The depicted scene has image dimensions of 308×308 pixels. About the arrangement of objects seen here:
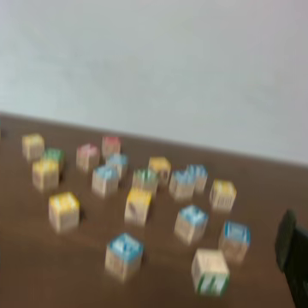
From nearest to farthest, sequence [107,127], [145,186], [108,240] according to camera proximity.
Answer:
1. [108,240]
2. [145,186]
3. [107,127]

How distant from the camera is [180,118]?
61.9 cm

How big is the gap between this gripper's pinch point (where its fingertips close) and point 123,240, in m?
0.224

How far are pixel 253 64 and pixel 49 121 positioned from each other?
0.457 meters

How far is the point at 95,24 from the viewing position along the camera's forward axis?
1.783 feet

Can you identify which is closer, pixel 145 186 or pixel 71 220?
pixel 71 220

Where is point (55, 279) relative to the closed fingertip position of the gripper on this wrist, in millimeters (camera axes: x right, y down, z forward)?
(-97, 97, 189)

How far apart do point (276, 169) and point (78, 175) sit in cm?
41.4

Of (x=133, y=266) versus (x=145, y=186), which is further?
(x=145, y=186)

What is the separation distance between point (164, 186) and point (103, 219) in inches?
5.37

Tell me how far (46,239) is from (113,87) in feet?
1.209

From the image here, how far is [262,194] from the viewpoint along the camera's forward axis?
0.508 metres

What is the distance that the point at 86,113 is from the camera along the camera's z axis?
0.626 meters

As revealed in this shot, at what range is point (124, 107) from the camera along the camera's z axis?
0.615m

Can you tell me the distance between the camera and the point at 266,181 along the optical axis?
0.552m

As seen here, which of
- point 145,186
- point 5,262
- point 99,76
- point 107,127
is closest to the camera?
point 5,262

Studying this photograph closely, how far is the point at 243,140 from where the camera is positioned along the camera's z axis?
2.083ft

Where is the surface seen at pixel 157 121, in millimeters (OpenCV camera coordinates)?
(8, -72, 626)

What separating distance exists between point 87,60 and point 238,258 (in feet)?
1.523

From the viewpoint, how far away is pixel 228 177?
0.540m

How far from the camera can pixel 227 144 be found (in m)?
0.640

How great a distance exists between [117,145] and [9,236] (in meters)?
0.253

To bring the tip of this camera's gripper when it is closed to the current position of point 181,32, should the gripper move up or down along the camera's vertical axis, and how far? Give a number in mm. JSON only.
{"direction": "up", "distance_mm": 272}

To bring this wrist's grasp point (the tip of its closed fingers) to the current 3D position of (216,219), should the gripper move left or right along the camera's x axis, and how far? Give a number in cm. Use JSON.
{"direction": "right", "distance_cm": 9.9}

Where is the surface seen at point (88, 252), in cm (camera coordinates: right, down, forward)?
(-7.7, 11.6, 32.2)

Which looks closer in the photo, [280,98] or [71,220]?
[71,220]

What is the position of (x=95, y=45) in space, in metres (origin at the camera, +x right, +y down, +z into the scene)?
(-0.120, -0.224, 0.560)
